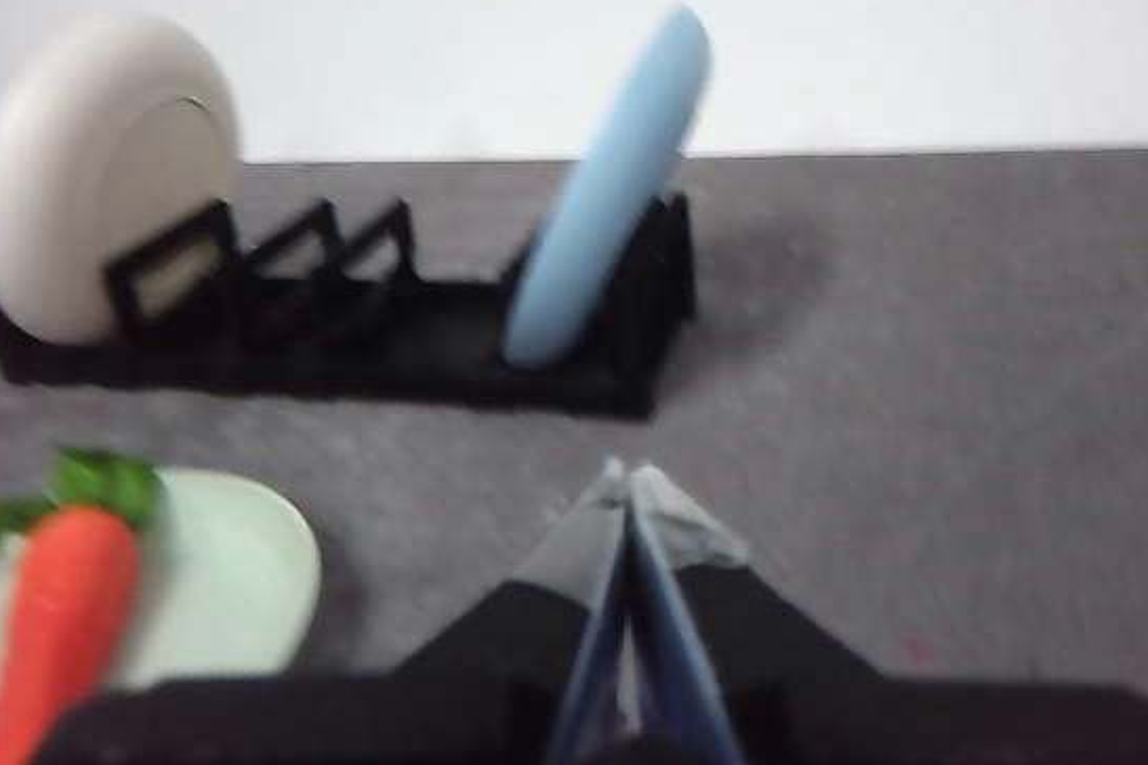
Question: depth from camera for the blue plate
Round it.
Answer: 16 in.

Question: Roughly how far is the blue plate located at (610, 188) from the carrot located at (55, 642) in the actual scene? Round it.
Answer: 10 in.

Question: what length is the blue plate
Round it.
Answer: 7 in.

